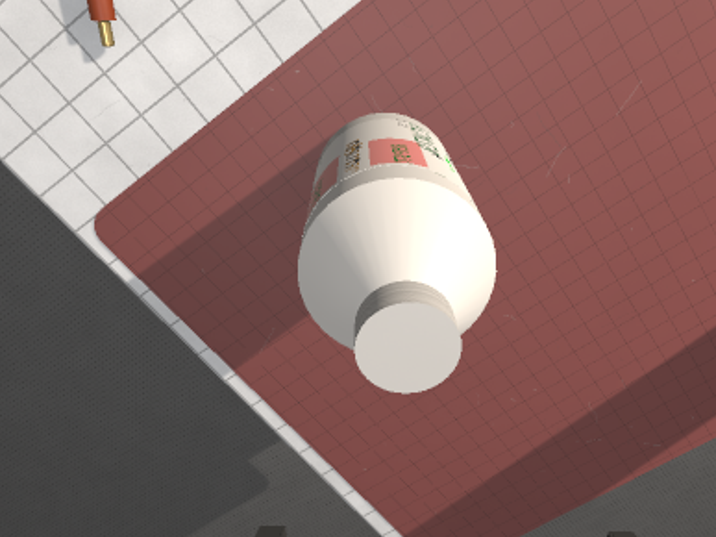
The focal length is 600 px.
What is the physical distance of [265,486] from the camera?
1219 mm

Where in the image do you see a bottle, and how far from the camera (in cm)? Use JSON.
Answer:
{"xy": [395, 252], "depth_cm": 18.0}

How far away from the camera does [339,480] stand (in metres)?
0.397

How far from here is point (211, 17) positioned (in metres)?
0.276

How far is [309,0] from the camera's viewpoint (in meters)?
0.273

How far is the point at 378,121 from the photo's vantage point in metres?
0.275

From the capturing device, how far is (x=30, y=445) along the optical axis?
1.169 metres

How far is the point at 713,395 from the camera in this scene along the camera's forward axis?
368mm

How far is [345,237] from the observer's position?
7.47 inches
